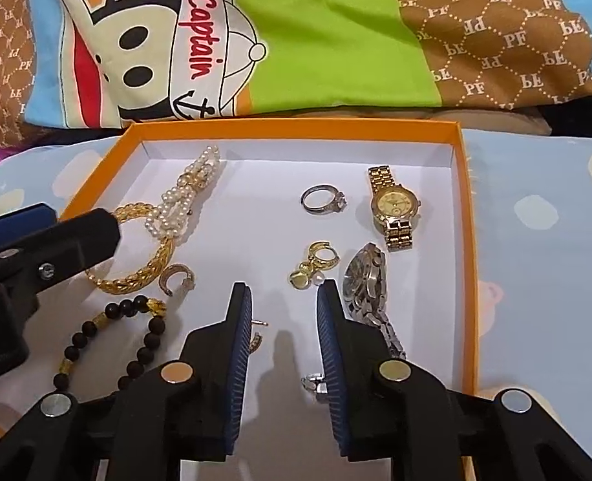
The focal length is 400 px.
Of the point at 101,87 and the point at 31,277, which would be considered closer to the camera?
the point at 31,277

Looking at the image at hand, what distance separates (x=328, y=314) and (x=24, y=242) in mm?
95

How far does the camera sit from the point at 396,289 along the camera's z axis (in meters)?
0.173

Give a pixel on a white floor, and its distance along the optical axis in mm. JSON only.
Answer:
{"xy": [434, 247], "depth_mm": 181}

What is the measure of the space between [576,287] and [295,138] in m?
0.171

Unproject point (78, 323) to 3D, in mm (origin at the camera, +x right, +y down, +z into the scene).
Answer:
(-114, 46, 186)

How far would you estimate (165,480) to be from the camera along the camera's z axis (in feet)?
0.174

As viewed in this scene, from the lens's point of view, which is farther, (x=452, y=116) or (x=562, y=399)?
(x=452, y=116)

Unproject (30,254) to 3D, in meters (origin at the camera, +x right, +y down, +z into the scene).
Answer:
(-0.079, 0.006, 0.101)

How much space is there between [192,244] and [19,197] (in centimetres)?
19.1

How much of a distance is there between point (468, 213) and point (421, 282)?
0.037m

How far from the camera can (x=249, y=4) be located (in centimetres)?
29.8

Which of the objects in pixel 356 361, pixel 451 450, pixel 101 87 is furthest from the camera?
pixel 101 87

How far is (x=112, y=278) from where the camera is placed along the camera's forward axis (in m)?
0.201

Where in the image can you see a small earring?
(315, 383)

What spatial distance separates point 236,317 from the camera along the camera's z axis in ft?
0.341

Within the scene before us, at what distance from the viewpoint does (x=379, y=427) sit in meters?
0.071

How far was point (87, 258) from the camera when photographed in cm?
12.6

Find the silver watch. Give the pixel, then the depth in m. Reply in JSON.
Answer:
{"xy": [369, 280], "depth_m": 0.164}

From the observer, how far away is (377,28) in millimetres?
295
